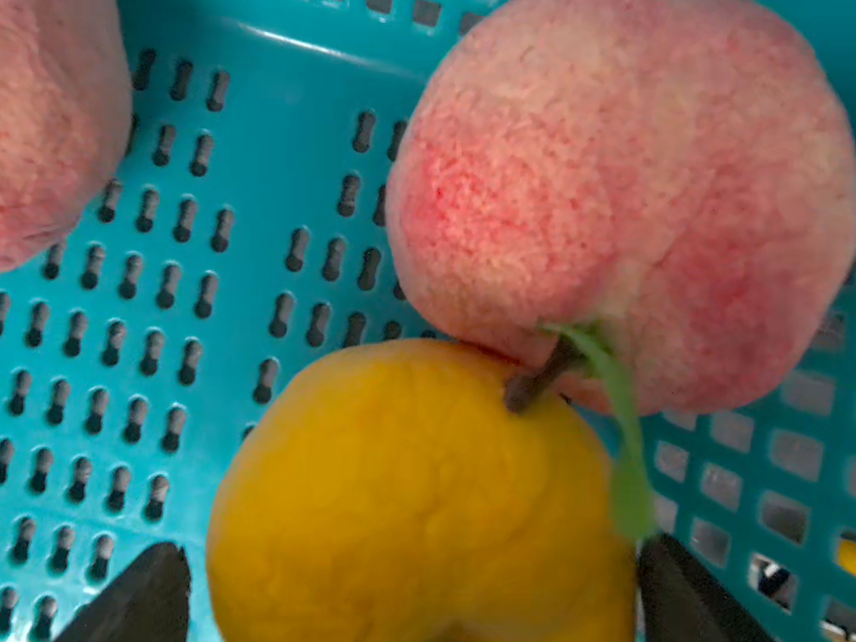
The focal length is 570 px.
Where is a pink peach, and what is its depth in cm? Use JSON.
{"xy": [623, 186], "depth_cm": 7.6}
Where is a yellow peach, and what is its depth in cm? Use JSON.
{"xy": [418, 524], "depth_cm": 7.7}
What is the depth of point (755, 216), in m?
0.07
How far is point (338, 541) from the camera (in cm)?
7.6
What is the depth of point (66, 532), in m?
0.14
